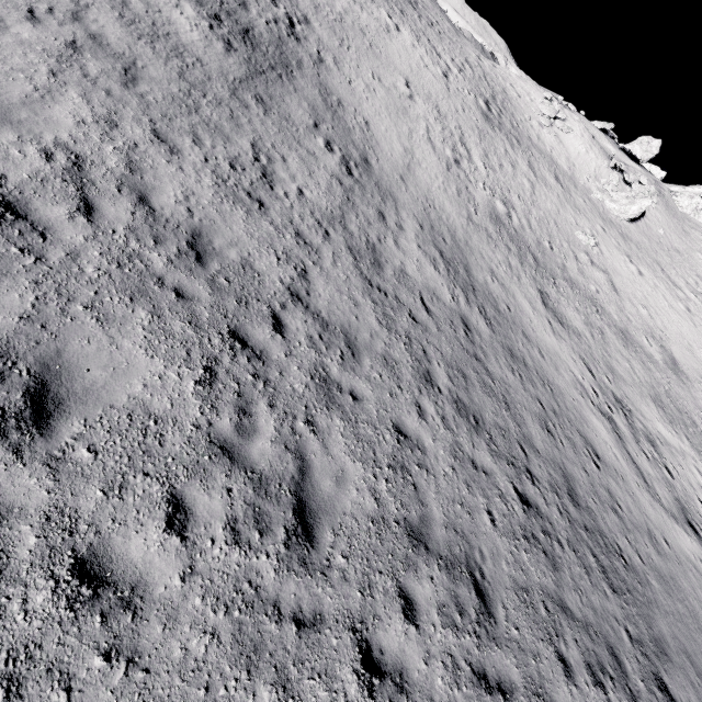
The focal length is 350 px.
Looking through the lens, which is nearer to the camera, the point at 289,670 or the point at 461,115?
the point at 289,670

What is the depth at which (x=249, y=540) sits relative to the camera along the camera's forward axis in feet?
17.0

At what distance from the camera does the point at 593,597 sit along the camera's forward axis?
28.5 ft

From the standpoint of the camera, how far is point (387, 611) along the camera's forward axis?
576 centimetres

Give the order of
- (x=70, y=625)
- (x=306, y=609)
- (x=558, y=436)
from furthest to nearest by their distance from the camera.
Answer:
(x=558, y=436) > (x=306, y=609) > (x=70, y=625)

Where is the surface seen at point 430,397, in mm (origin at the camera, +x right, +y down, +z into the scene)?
(2128, 1247, 9391)

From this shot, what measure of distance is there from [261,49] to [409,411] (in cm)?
1484

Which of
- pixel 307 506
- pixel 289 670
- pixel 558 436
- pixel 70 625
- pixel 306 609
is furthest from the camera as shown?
pixel 558 436

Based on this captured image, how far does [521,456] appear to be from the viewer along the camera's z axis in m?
10.3

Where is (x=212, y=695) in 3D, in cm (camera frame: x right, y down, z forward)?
(-163, 405, 412)

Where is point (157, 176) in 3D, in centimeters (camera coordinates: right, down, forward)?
(-440, -398, 798)

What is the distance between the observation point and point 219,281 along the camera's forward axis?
7453 millimetres

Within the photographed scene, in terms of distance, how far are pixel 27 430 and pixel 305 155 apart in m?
11.1

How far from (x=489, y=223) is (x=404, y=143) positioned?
6365 millimetres

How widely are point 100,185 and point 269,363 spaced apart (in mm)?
4898

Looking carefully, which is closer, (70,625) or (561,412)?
(70,625)

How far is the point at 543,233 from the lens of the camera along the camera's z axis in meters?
23.2

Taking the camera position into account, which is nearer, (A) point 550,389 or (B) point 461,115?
(A) point 550,389

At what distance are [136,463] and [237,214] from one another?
635 cm

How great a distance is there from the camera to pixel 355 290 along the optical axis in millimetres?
10031

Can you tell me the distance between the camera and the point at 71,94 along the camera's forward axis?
304 inches

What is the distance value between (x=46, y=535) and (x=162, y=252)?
16.6ft

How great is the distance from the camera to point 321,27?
58.3ft
